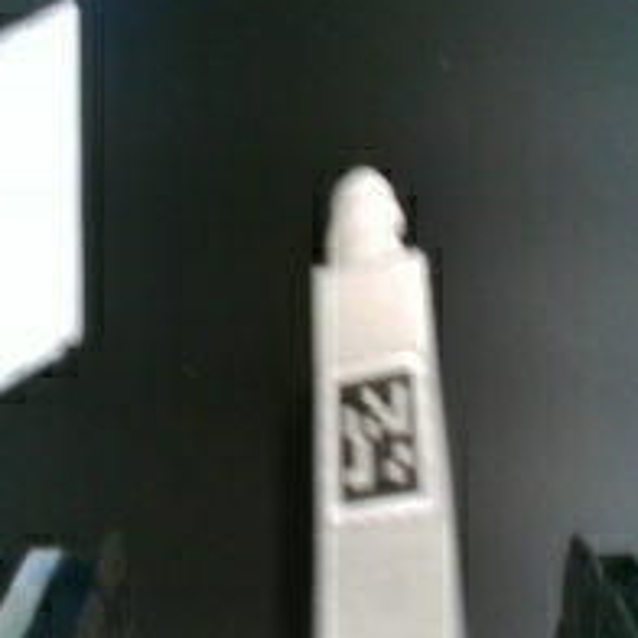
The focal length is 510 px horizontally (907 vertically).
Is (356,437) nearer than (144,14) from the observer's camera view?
Yes

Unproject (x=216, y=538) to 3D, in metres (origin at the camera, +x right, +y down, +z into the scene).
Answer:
(-0.031, 0.038, 0.156)

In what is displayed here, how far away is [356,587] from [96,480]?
0.097 m

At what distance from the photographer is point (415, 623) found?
111 mm

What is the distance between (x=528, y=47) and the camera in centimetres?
20.9

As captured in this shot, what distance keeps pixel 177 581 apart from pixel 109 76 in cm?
14.9

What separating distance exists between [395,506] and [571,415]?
0.220 ft

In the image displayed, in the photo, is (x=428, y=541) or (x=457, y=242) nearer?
(x=428, y=541)

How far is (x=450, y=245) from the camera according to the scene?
0.595 ft

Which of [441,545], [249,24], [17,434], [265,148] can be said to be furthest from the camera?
[249,24]

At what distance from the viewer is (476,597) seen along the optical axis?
140mm

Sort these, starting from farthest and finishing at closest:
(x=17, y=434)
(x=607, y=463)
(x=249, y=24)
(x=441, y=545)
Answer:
(x=249, y=24) → (x=17, y=434) → (x=607, y=463) → (x=441, y=545)

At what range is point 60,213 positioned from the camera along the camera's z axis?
0.698 feet

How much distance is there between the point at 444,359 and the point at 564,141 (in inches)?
2.79

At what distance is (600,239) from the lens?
0.571 ft

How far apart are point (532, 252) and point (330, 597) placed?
10.4 centimetres

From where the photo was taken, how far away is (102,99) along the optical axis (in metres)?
0.235

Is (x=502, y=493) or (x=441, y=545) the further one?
(x=502, y=493)

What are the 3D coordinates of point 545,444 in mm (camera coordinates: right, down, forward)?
(67, 21, 152)

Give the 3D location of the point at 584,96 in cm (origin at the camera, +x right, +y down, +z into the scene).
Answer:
(10.1, -4.8, 19.6)

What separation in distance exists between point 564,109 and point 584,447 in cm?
8.1

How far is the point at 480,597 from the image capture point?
14.0 cm

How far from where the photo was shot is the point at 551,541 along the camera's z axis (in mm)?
143
